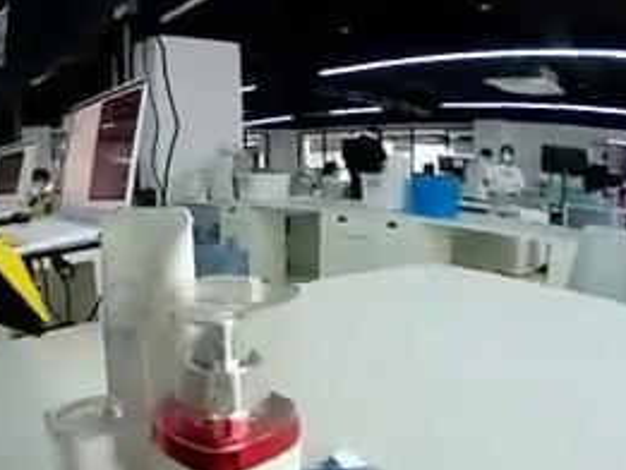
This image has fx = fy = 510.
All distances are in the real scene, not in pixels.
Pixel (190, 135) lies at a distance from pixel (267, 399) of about 14.8 feet.
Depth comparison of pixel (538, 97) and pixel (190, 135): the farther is pixel (538, 97).
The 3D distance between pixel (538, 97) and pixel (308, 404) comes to 20.2 feet.
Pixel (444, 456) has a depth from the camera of 1.1 feet.
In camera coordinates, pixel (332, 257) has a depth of 10.9 feet.
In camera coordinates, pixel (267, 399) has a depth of 0.4 feet.
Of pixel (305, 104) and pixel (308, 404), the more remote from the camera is pixel (305, 104).
